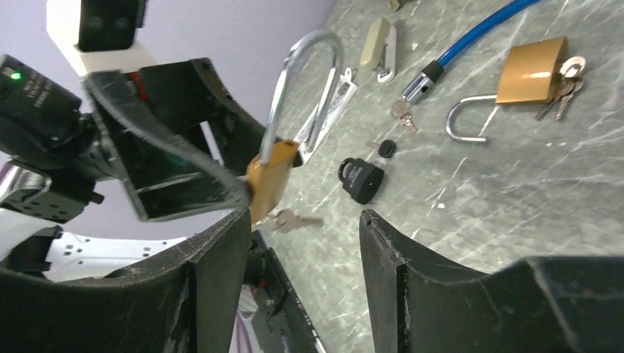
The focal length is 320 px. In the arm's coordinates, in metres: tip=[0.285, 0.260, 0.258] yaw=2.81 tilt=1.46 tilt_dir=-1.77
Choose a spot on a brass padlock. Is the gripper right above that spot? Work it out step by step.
Brass padlock: pixel (529, 82)
Spot straight below the gripper: (522, 285)
Offset right in the image ≈ 0.070 m
Offset up in the image ≈ 0.182 m
Image right, in the arm's axes = (cos(yaw), sin(yaw)) = (cos(2.81), sin(2.81)) = (-0.946, 0.326)
Image up, in the arm's axes = (-sin(yaw), cos(yaw)) = (-0.326, -0.946)
Move = offset right × image right + offset up × image up = 0.070 × (-0.946, 0.326) + 0.182 × (-0.326, -0.946) = (-0.126, -0.149) m
Goal = tip + move = (0.285, 0.260) + (-0.126, -0.149) = (0.159, 0.111) m
Length of the move = √((-0.126)² + (-0.149)²) = 0.195 m
Lined up (within 0.02 m)? 0.195 ≥ 0.02, so no
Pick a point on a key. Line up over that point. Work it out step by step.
Key: pixel (577, 87)
Spot straight below the gripper: (522, 285)
Offset right in the image ≈ 0.100 m
Offset up in the image ≈ 0.161 m
Image right, in the arm's axes = (cos(yaw), sin(yaw)) = (cos(2.81), sin(2.81)) = (-0.946, 0.326)
Image up, in the arm's axes = (-sin(yaw), cos(yaw)) = (-0.326, -0.946)
Move = offset right × image right + offset up × image up = 0.100 × (-0.946, 0.326) + 0.161 × (-0.326, -0.946) = (-0.147, -0.120) m
Goal = tip + move = (0.285, 0.260) + (-0.147, -0.120) = (0.138, 0.140) m
Length of the move = √((-0.147)² + (-0.120)²) = 0.190 m
Lined up before moving (within 0.02 m)? 0.190 ≥ 0.02, so no
